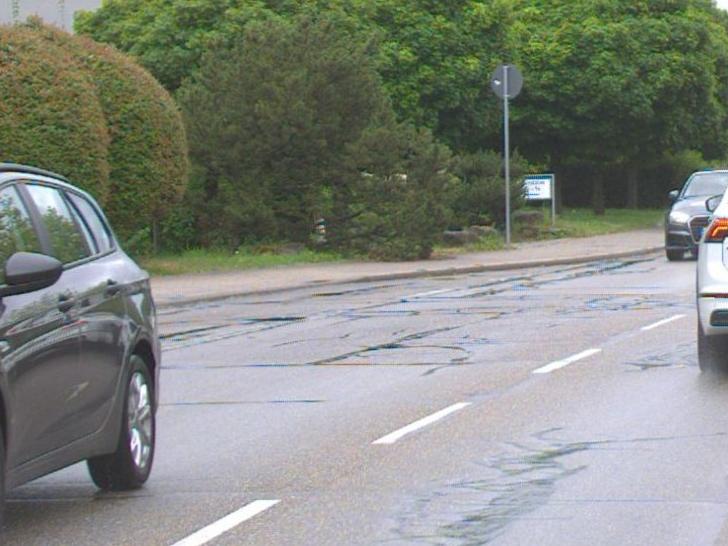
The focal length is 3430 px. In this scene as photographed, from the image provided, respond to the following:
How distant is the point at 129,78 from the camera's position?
152 ft

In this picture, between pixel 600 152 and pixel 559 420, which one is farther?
pixel 600 152

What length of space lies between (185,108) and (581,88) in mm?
26596

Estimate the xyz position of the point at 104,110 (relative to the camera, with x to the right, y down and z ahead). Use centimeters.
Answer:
(-339, -212, 4514)

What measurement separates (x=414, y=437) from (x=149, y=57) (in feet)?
95.0

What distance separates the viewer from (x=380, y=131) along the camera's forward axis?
52.1m

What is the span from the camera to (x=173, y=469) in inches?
631

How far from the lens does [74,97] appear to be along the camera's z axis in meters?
45.0

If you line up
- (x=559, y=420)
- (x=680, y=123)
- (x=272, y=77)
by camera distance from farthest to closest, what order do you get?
(x=680, y=123)
(x=272, y=77)
(x=559, y=420)

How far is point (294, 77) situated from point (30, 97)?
7.29 meters

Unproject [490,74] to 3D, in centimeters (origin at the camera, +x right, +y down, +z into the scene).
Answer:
(241, -375, 6515)

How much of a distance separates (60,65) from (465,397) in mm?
24473

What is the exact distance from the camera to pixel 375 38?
51965 millimetres

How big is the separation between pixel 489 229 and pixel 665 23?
1829cm

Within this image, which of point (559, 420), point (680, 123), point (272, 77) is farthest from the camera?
point (680, 123)

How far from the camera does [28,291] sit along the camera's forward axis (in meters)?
14.1

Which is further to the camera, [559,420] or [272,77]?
[272,77]

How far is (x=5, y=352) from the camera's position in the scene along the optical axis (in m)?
13.5

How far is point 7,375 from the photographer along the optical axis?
13383 mm

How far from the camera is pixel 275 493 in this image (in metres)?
15.8

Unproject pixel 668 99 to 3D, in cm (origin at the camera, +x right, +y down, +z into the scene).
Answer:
(646, -366, 7244)

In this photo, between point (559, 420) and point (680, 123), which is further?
point (680, 123)

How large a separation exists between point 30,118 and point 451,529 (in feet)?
102
